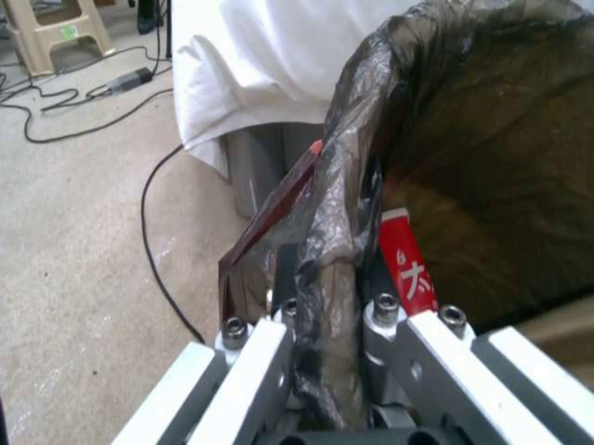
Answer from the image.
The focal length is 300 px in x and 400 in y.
What's the depth to the point at x=48, y=412? Reply in plain English. Answer: 44.6 centimetres, roughly.
Need the farther of the point at x=221, y=205 and the point at x=229, y=50 from the camera. Reply in plain English. Answer: It's the point at x=221, y=205.
How far apart are the point at x=88, y=111 and the point at x=88, y=384 in real space, point to point? Reply in plain English. Answer: 87.8 centimetres or so.
